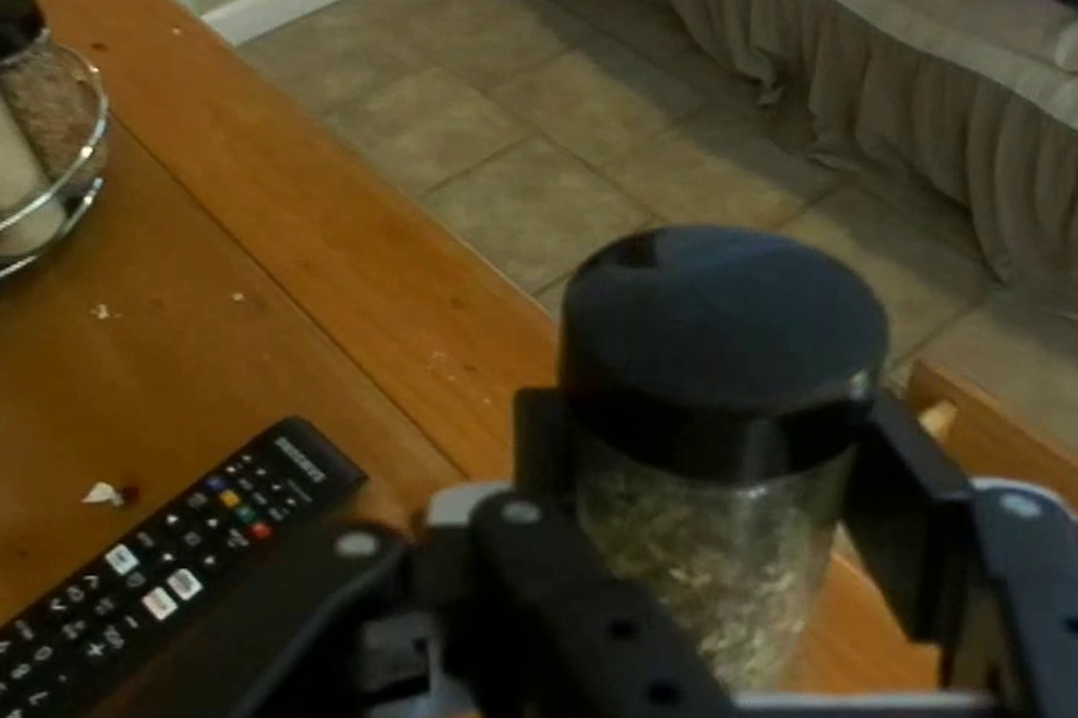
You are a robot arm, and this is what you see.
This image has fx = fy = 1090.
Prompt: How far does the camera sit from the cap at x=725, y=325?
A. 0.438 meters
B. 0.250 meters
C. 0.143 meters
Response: C.

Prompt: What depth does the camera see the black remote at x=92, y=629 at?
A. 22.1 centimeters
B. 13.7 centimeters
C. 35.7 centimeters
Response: C.

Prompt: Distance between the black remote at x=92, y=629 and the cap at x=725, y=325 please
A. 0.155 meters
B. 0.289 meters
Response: B.

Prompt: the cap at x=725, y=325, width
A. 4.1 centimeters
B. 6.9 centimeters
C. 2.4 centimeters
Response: A.

